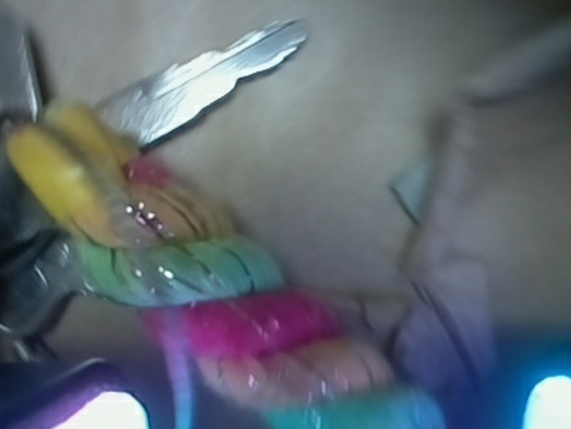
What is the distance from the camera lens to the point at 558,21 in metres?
0.080

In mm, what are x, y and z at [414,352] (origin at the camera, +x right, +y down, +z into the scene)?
(21, 23, 79)

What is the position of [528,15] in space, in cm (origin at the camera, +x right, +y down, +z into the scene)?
(4.2, -3.4, 8.1)

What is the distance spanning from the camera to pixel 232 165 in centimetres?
8.8

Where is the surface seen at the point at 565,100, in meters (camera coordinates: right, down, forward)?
(0.048, -0.020, 0.081)

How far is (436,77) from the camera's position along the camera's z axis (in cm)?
8.3

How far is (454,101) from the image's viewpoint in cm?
8.2

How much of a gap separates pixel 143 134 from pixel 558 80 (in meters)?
0.073

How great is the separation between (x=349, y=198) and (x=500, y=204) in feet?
0.085

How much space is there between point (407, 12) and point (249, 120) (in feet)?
0.109

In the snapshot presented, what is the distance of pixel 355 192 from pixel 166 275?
1.37 inches

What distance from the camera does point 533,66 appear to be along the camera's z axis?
0.081m

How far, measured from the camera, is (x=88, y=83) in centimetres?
8.8

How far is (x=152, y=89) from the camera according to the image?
0.087 meters

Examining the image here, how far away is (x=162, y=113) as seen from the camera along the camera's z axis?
8.7 cm

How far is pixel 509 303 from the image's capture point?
79 millimetres
